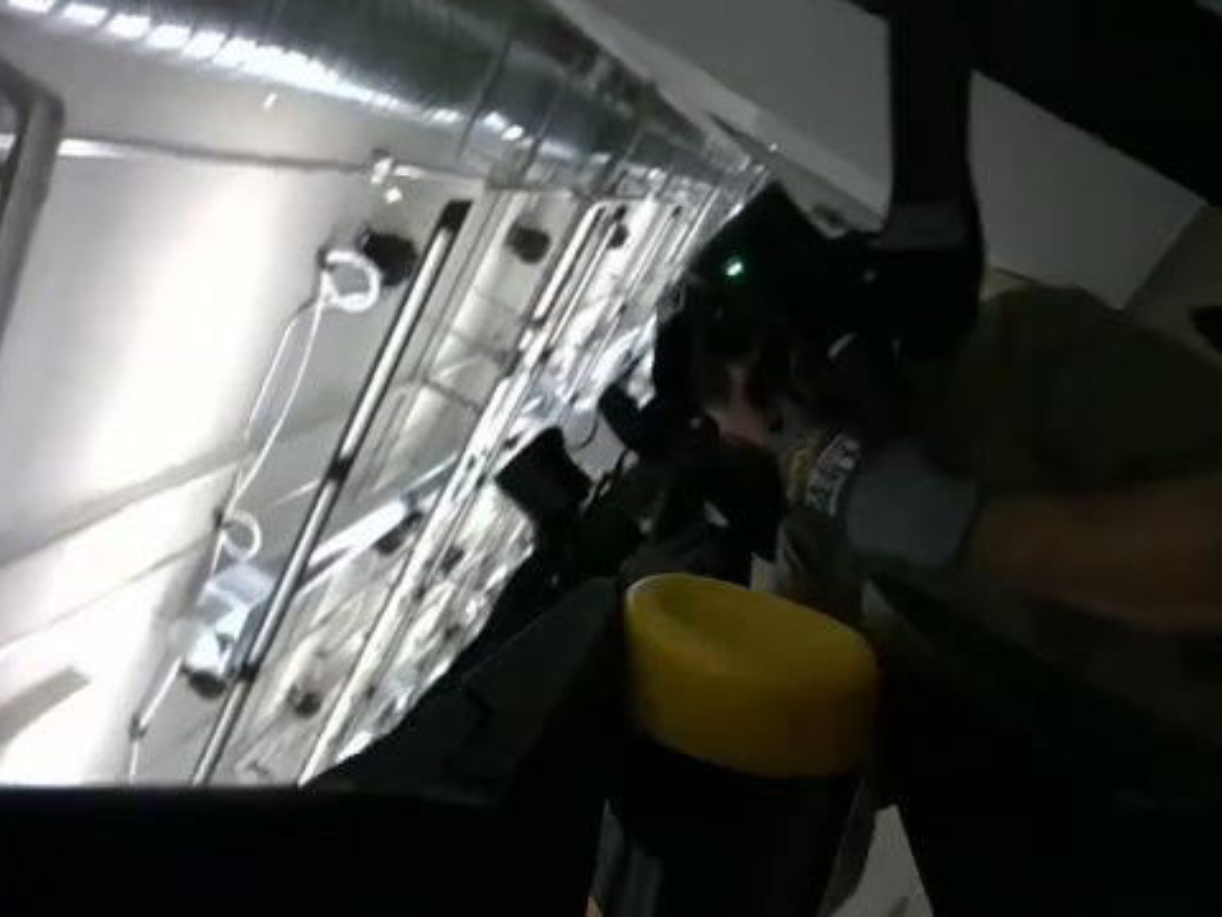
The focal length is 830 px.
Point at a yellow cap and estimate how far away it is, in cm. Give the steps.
Pixel: (752, 671)
Opposite edges: (630, 657), (875, 706)
Size in the image = sqrt((875 - 630)^2 + (706 - 657)^2) = 250 px
True size: about 2.7 cm
Distance = focal length * true size / size in the image = 830 * 2.7 / 250 = 9.0 cm
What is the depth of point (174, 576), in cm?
376.0
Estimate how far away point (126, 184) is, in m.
2.522
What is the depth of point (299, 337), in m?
3.727
